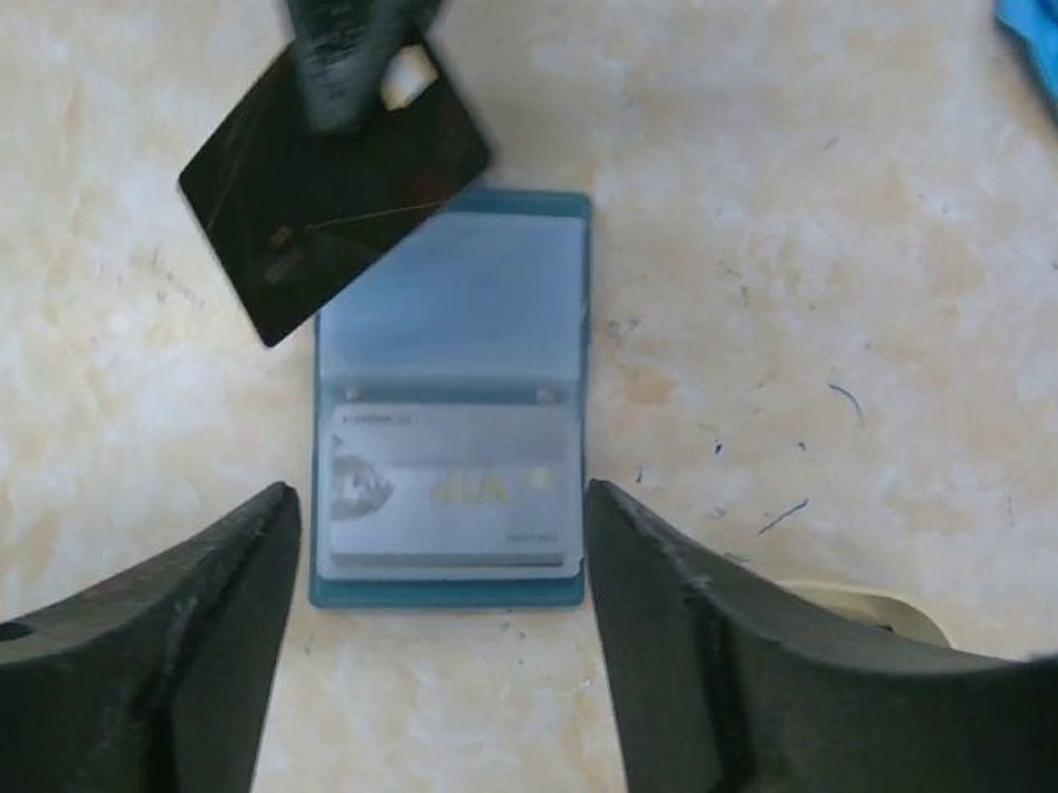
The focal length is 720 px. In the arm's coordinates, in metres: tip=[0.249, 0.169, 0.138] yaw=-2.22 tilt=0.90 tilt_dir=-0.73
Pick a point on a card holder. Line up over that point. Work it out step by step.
Card holder: pixel (452, 334)
Spot straight below the gripper: (414, 466)
Gap right in the image ≈ 0.013 m
Gap up in the image ≈ 0.047 m
Image right, in the arm's axes = (cos(yaw), sin(yaw)) = (cos(-2.22), sin(-2.22)) = (-0.605, -0.797)
Image up, in the arm's axes = (-sin(yaw), cos(yaw)) = (0.797, -0.605)
Move = gap right × image right + gap up × image up = 0.013 × (-0.605, -0.797) + 0.047 × (0.797, -0.605) = (0.030, -0.039) m
Target = tip + move = (0.249, 0.169) + (0.030, -0.039) = (0.279, 0.130) m
Distance to move = √(0.030² + (-0.039)²) = 0.049 m
Lined up before moving (within 0.02 m)? 0.049 ≥ 0.02, so no
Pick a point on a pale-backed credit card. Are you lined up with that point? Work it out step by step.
Pale-backed credit card: pixel (452, 478)
Spot straight below the gripper: (414, 466)
Gap right in the image ≈ 0.014 m
Gap up in the image ≈ -0.005 m
Image right, in the arm's axes = (cos(yaw), sin(yaw)) = (cos(-2.22), sin(-2.22)) = (-0.605, -0.797)
Image up, in the arm's axes = (-sin(yaw), cos(yaw)) = (0.797, -0.605)
Move = gap right × image right + gap up × image up = 0.014 × (-0.605, -0.797) + (-0.005) × (0.797, -0.605) = (-0.012, -0.008) m
Target = tip + move = (0.249, 0.169) + (-0.012, -0.008) = (0.237, 0.161) m
Distance to move = √((-0.012)² + (-0.008)²) = 0.014 m
Lined up (within 0.02 m)? 0.014 < 0.02, so yes
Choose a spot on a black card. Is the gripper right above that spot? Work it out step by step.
Black card: pixel (306, 199)
Spot straight below the gripper: (414, 466)
Gap right in the image ≈ -0.031 m
Gap up in the image ≈ 0.068 m
Image right, in the arm's axes = (cos(yaw), sin(yaw)) = (cos(-2.22), sin(-2.22)) = (-0.605, -0.797)
Image up, in the arm's axes = (-sin(yaw), cos(yaw)) = (0.797, -0.605)
Move = gap right × image right + gap up × image up = -0.031 × (-0.605, -0.797) + 0.068 × (0.797, -0.605) = (0.073, -0.016) m
Target = tip + move = (0.249, 0.169) + (0.073, -0.016) = (0.322, 0.153) m
Distance to move = √(0.073² + (-0.016)²) = 0.075 m
Lined up (within 0.02 m)? 0.075 ≥ 0.02, so no
